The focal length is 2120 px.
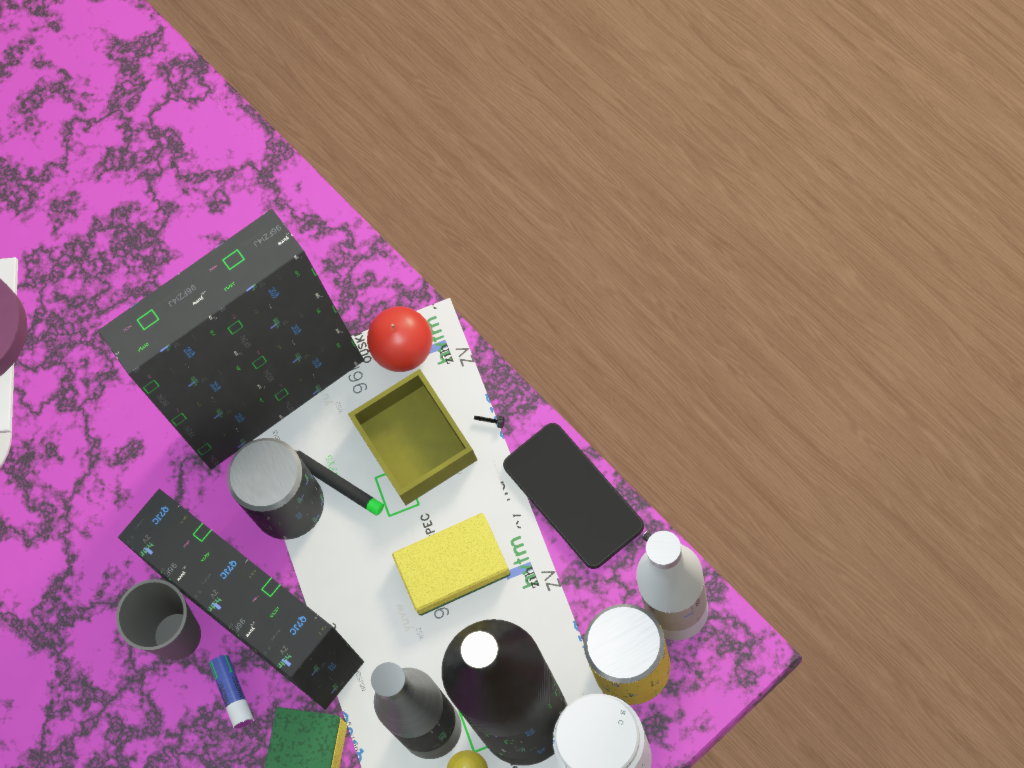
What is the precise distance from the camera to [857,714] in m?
2.879

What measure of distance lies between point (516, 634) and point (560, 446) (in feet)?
1.131

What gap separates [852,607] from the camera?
292.8 centimetres

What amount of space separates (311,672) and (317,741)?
0.297 ft

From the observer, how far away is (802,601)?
9.646ft

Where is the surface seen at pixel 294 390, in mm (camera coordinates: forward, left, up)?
(2134, 219, -7)

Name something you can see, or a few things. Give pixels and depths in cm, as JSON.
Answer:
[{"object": "can", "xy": [627, 653], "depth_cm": 193.4}, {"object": "battery", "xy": [231, 691], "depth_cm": 206.2}]

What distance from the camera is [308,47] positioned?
10.931 feet

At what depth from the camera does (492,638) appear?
1748 mm

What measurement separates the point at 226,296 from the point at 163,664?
1.364 ft

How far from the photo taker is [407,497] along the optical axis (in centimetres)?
210.7

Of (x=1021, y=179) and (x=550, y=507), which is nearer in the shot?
(x=550, y=507)

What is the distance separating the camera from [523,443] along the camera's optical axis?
2124 millimetres

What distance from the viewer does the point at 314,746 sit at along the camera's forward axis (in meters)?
2.013

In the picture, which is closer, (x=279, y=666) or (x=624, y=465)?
(x=279, y=666)

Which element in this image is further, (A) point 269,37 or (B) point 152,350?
(A) point 269,37

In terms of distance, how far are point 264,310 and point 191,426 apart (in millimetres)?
168

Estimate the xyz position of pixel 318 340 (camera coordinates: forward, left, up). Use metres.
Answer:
(2.077, 0.189, 0.043)
